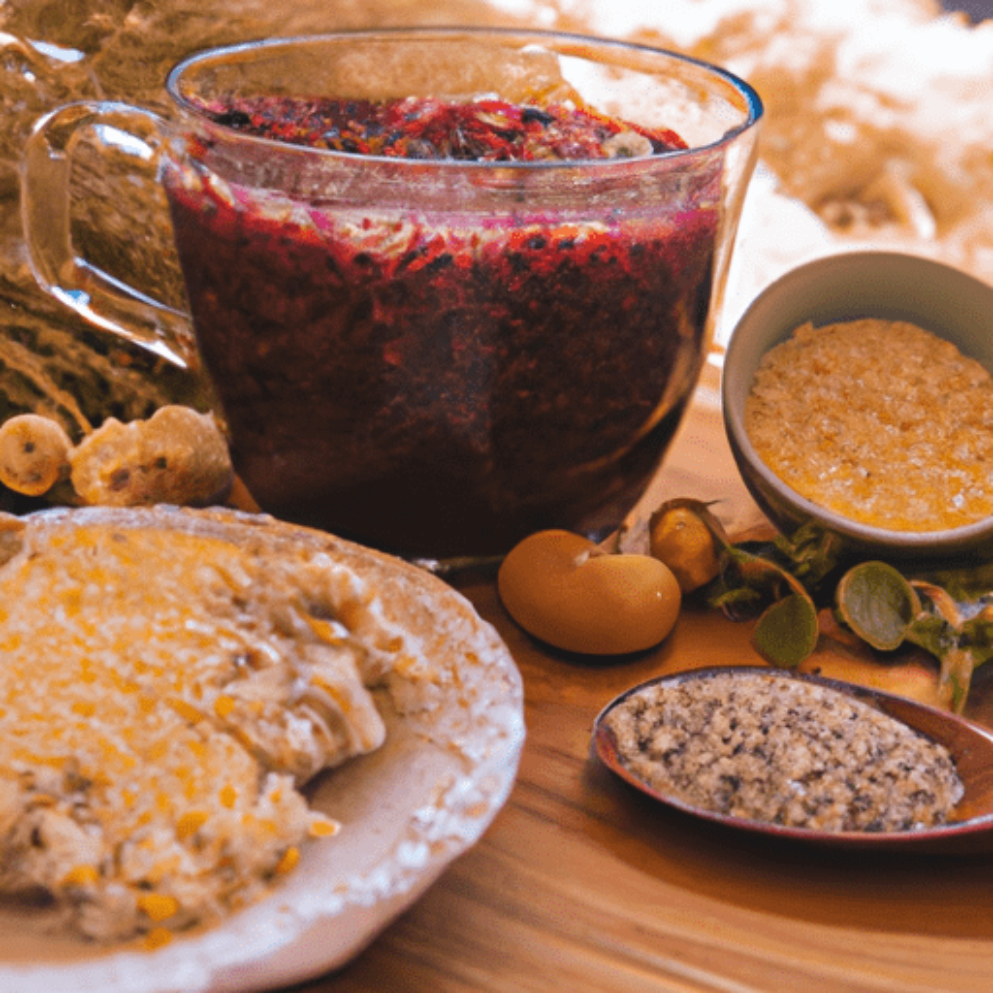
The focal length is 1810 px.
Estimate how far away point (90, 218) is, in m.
0.34
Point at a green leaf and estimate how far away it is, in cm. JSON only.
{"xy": [877, 604], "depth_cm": 30.1}
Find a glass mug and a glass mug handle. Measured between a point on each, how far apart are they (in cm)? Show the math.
Glass mug: pixel (429, 280), depth ≈ 27.7 cm
Glass mug handle: pixel (59, 237), depth ≈ 30.4 cm
Difference across the image ≈ 6.4 cm
Depth difference = 30.4 - 27.7 = 2.7 cm
Straight-line distance = √(difference across the image² + depth difference²) = √(6.4² + 2.7²) = 6.9 cm
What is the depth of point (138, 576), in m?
0.26
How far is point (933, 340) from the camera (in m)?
0.33
